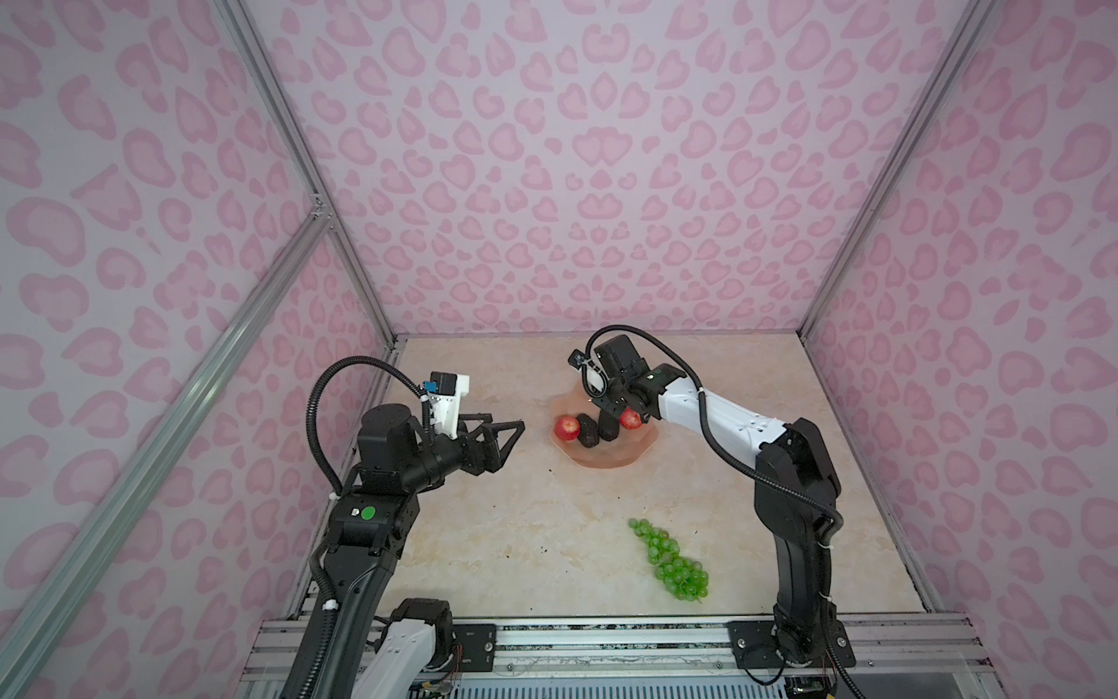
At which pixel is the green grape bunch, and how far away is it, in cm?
(686, 578), 78.6 cm
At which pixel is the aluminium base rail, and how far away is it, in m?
(960, 656), 0.737 m
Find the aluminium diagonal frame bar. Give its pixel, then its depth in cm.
(137, 482), 52.8 cm
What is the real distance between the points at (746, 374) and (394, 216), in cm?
94.8
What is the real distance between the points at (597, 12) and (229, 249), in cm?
72.9
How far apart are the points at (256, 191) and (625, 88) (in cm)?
69.7
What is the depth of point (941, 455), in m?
0.828
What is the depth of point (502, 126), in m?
0.857
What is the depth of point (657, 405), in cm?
66.5
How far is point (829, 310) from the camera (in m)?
1.164
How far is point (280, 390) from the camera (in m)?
0.841
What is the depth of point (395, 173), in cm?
92.0
